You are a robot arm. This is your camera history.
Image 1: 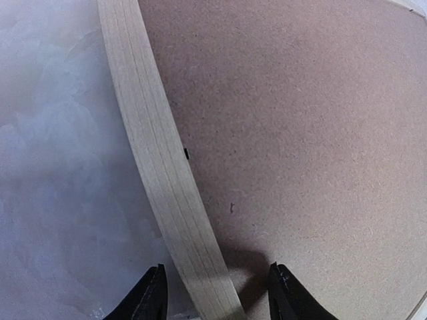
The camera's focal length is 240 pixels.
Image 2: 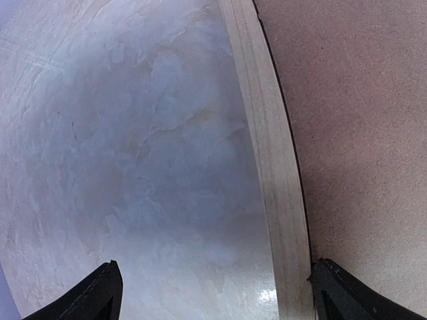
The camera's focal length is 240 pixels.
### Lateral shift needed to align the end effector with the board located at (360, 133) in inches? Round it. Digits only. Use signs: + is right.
3

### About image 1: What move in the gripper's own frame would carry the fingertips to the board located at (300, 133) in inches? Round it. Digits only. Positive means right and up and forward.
(2, 2, 2)

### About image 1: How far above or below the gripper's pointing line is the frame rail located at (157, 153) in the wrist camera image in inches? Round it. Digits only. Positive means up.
2

